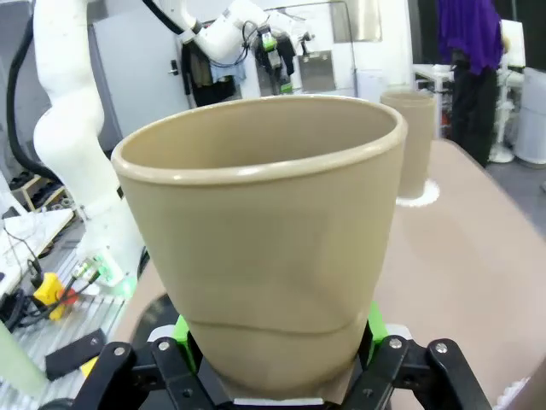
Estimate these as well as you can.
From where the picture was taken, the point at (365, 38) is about 3.1m away.
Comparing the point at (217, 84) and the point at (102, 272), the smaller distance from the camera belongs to the point at (102, 272).
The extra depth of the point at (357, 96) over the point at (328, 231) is 3.3m.
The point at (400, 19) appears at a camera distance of 3.0m.
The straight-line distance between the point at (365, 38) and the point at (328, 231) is 3.8m.
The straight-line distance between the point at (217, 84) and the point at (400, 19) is 2.3m.
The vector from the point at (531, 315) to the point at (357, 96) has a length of 3.6m.
